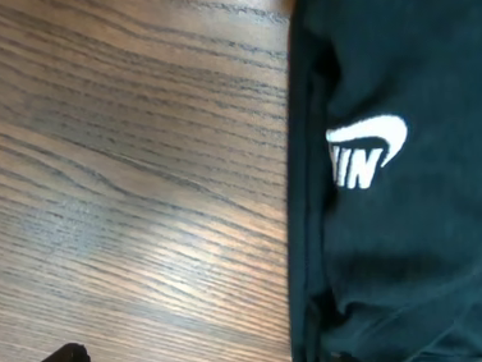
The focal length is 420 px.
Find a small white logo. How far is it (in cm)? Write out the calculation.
Location: (354, 161)
Opposite edges: (332, 162), (402, 144)
Apparent span = √((402 − 332)² + (162 − 144)²) = 72 px
Real span ≈ 2.8 cm
Depth = focal length × real span / apparent span = 420 × 2.8 / 72 = 16.3 cm
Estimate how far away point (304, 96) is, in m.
0.155
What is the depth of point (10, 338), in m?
0.214
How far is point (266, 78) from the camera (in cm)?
15.2
